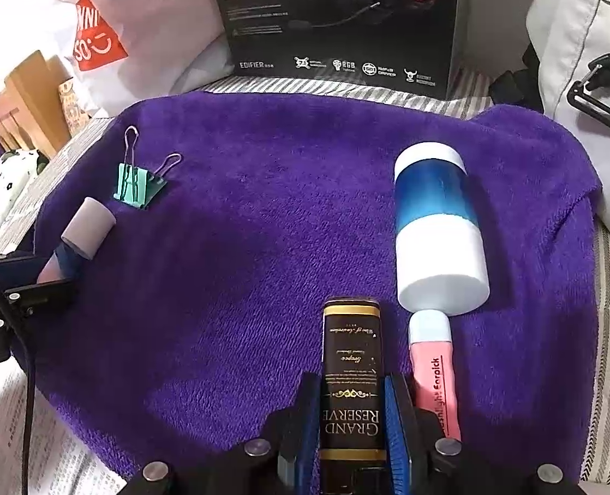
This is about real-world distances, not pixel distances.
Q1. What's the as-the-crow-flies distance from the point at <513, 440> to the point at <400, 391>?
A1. 53 mm

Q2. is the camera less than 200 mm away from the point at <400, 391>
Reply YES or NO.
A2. YES

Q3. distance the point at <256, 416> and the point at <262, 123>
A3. 174 mm

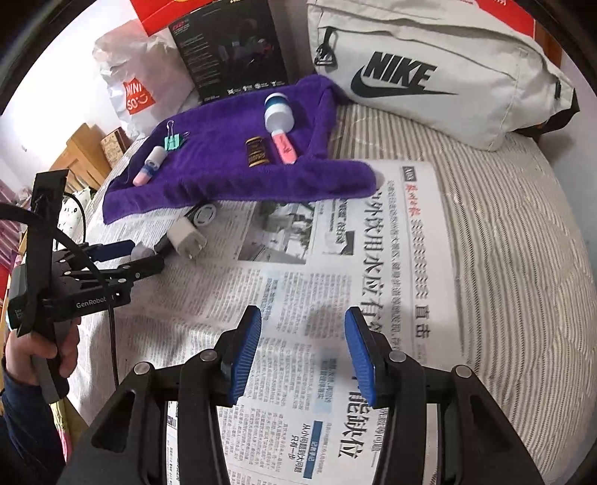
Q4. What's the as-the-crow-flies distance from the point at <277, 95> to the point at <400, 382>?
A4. 346 mm

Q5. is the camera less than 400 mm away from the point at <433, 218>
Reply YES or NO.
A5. YES

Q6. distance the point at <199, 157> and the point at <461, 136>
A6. 359 mm

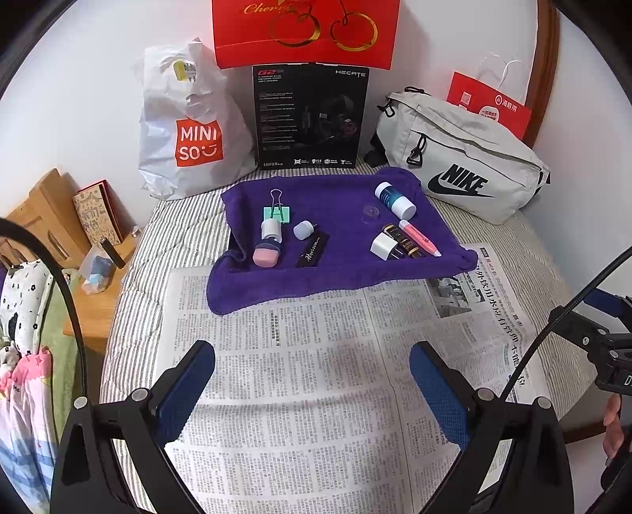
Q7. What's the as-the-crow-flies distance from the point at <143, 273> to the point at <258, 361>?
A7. 243 mm

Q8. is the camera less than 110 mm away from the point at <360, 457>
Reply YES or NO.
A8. NO

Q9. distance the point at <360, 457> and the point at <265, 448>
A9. 95 mm

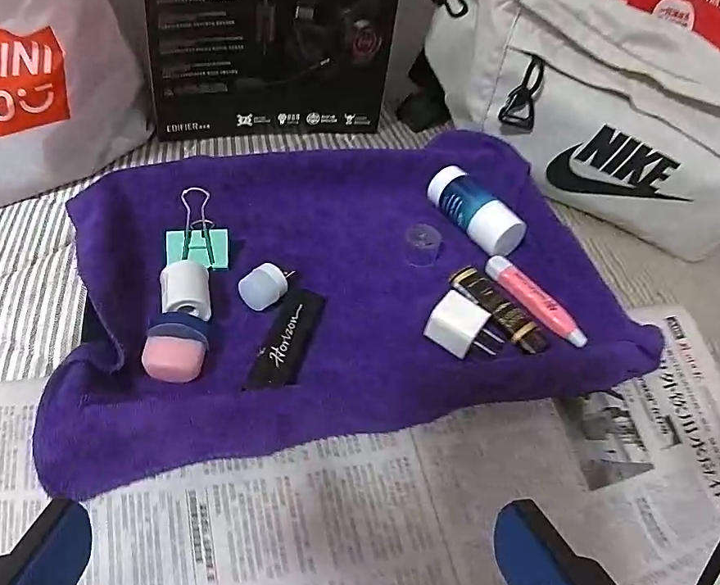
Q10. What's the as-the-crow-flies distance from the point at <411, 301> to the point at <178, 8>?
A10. 295 mm

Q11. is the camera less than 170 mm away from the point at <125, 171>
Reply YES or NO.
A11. NO

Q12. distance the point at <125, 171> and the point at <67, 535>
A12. 312 mm

